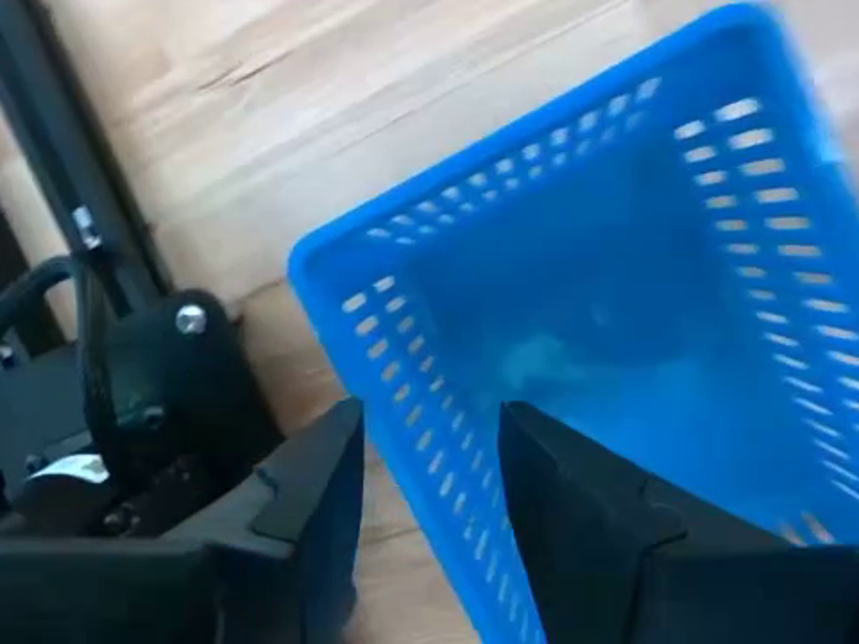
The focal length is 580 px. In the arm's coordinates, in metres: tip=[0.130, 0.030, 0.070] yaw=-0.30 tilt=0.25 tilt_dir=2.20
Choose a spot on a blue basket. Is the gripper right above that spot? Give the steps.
Blue basket: pixel (618, 274)
Where the gripper would land: (475, 327)
Error right in the image ~ 0.047 m
Error up in the image ~ 0.020 m
Image right, in the arm's axes = (cos(yaw), sin(yaw)) = (cos(-0.30), sin(-0.30)) = (0.955, -0.296)
Image up, in the arm's axes = (-sin(yaw), cos(yaw)) = (0.296, 0.955)
Move = error right * image right + error up * image up = 0.047 * (0.955, -0.296) + 0.020 * (0.296, 0.955) = (0.051, 0.005) m
Target = tip + move = (0.130, 0.030) + (0.051, 0.005) = (0.181, 0.035) m
Length of the move = sqrt(0.051**2 + 0.005**2) = 0.051 m
Lined up (within 0.02 m)? 0.051 >= 0.02, so no
